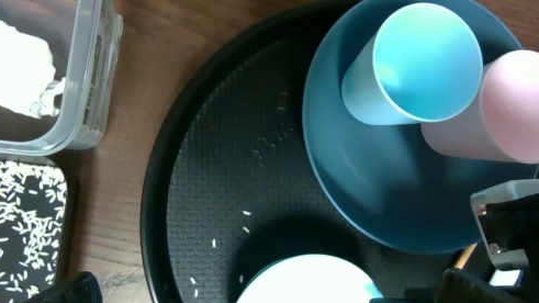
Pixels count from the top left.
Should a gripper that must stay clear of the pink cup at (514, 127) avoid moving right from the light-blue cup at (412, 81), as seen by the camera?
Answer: yes
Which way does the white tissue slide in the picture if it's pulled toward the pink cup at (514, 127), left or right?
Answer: right
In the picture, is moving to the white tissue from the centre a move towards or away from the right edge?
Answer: away from
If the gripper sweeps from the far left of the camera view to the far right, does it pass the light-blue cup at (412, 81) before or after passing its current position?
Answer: after
